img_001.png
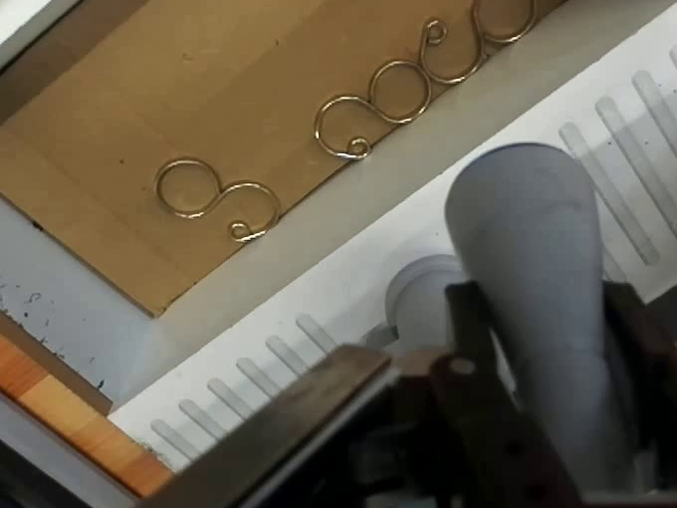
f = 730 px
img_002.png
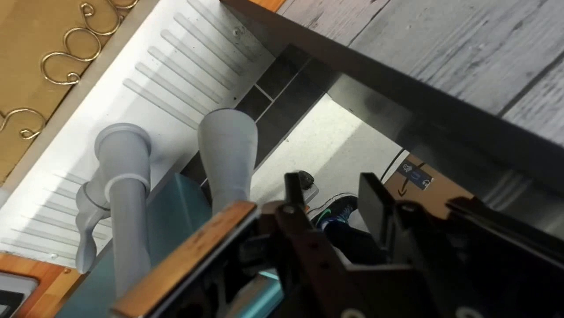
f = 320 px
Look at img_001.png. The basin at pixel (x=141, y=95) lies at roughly 373mm from the camera.
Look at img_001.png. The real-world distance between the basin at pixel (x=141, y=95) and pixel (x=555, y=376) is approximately 294mm.
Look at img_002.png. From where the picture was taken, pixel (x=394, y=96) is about 121mm away.
